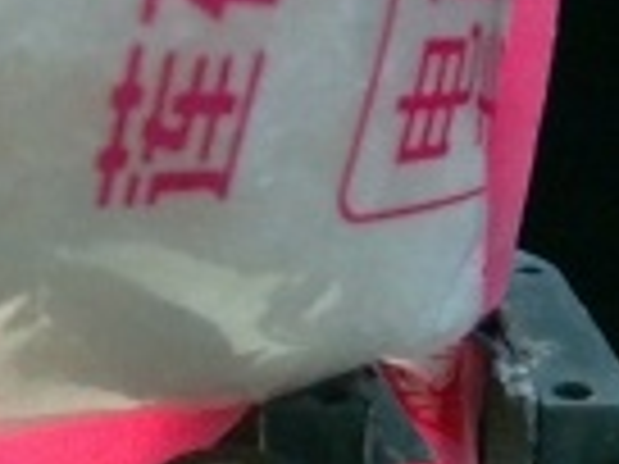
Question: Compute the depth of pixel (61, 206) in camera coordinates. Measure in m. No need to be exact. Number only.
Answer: 0.05

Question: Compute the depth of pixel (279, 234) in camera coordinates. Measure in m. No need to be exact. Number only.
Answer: 0.07

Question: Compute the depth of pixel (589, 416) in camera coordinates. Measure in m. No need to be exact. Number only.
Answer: 0.08

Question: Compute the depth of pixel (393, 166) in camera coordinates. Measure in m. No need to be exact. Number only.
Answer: 0.07

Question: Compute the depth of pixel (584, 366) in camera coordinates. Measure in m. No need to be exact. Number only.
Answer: 0.08

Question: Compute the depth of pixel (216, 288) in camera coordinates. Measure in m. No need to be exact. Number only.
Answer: 0.07

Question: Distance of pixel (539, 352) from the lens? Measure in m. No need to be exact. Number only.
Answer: 0.08

